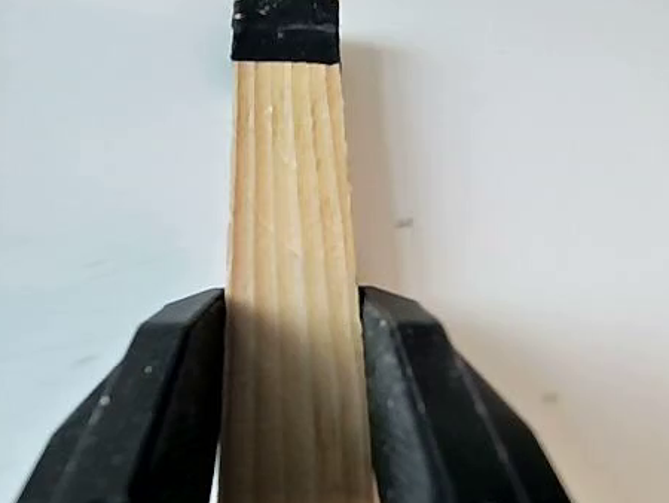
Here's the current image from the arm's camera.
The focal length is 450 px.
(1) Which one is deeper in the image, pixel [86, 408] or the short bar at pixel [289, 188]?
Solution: I think the short bar at pixel [289, 188].
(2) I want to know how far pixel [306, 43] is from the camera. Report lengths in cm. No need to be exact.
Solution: Depth: 12 centimeters.
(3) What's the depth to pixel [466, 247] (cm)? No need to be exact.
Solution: Depth: 12 centimeters.
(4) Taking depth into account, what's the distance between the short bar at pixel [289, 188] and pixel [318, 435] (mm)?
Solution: It comes to 53 millimeters.
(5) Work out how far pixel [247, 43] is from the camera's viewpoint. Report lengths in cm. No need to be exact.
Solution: Approximately 12 centimeters.
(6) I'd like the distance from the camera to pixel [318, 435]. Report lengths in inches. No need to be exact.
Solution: 3 inches.
